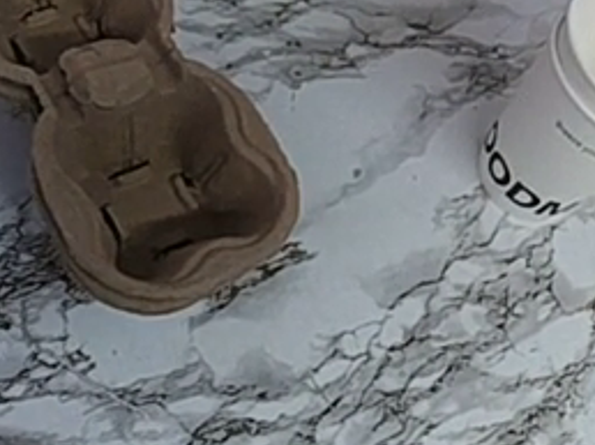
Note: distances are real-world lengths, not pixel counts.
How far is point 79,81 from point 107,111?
0.70 inches

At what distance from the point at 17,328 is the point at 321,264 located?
0.494 feet

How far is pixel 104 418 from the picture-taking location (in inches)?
12.94

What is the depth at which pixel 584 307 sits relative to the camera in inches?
16.46

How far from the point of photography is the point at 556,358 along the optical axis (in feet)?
1.31

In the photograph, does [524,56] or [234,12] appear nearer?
[234,12]

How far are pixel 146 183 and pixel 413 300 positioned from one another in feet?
0.48

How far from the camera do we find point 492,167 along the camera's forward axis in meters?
0.42

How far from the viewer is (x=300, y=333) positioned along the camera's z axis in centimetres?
37.0

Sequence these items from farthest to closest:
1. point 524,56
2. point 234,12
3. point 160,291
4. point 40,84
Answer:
point 524,56 → point 234,12 → point 40,84 → point 160,291

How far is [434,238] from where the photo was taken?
16.23 inches

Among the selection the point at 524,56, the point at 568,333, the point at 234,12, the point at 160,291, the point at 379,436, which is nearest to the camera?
the point at 160,291

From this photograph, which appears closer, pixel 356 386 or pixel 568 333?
pixel 356 386

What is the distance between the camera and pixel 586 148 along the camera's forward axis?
351 millimetres

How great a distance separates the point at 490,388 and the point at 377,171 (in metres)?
0.13

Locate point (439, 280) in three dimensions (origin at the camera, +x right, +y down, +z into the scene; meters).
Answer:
(0.073, 0.030, 0.401)

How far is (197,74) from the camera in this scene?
0.35m

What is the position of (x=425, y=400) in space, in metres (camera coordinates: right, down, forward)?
(0.060, 0.087, 0.370)

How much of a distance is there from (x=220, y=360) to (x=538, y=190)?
18.7cm

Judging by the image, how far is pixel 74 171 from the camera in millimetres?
339

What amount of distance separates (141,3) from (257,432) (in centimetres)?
21.0

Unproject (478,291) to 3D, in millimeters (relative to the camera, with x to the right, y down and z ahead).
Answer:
(95, 38, 405)

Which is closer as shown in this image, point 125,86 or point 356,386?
point 125,86
